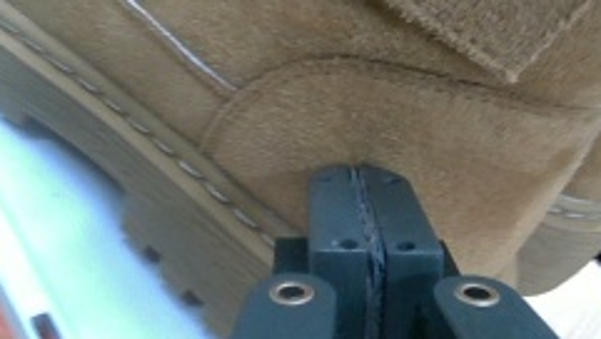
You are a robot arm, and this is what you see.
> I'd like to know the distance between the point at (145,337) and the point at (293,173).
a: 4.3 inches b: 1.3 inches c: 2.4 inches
c
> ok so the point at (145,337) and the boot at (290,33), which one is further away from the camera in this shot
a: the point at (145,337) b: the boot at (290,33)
a
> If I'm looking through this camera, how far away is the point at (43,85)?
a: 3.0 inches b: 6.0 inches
b
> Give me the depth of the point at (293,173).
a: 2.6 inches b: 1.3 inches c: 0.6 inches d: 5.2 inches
d
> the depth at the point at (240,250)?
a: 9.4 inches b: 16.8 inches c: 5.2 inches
c
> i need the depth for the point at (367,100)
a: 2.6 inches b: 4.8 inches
b
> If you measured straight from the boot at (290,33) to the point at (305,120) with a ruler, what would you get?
0.8 inches
